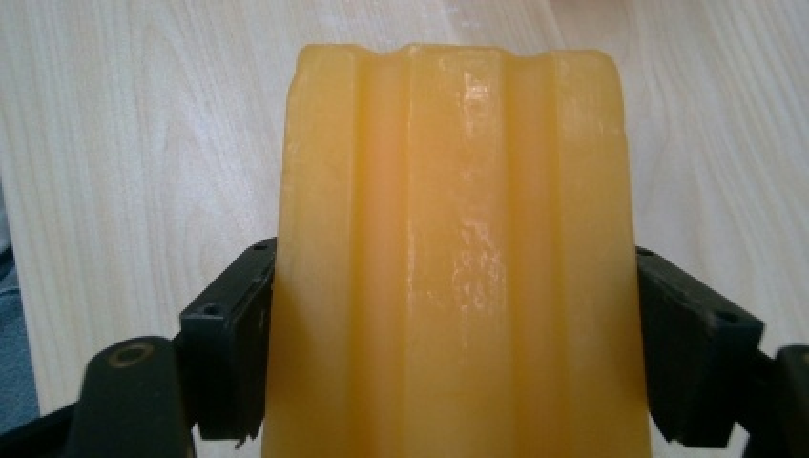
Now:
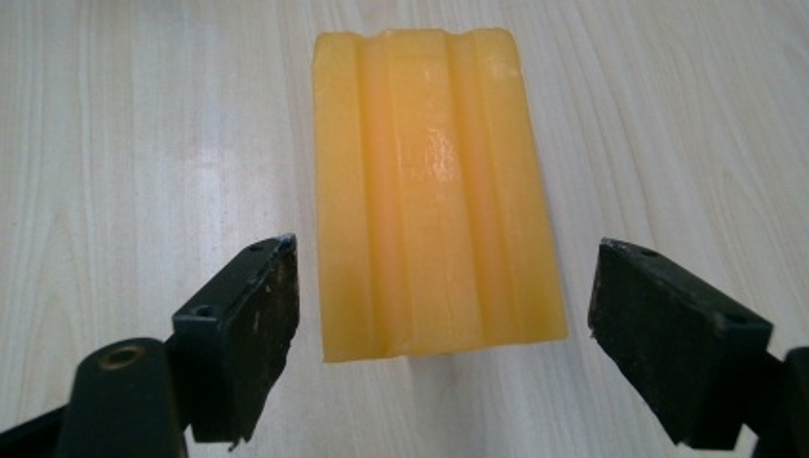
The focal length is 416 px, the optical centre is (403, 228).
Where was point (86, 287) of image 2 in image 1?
[190, 18]
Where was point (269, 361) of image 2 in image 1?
on the gripper
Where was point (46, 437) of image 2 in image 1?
on the gripper
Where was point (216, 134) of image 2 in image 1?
out of view
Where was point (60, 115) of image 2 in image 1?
out of view
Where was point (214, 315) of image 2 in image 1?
on the gripper
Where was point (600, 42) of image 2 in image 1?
out of view
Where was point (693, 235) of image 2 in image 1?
out of view
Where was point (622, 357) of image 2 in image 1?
on the gripper
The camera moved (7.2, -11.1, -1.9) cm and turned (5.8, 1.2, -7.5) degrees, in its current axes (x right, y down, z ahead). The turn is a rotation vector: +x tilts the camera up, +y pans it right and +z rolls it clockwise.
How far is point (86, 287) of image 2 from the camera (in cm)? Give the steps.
Match in image 1: (190, 18)
Lens distortion: small
Corrected for the turn = (190, 18) rotated by (-5.8, -1.2, 7.5) degrees = (215, 41)
Parallax in y = 41 − 287 = -246 px
Pixels from centre = 41 − 228 = -187 px
Depth = (focal length × move down − pixels from centre × move ahead) / parallax = (416 × (-11.1) − (-187) × (-1.9)) / (-246) = (-4617.6 − 355.3) / (-246) = -4972.9 / (-246) = 20.2 cm
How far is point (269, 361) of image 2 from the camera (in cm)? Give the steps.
Match in image 1: it moves with the camera, so can't triangulate
Depth by eye ≈ 8.1 cm
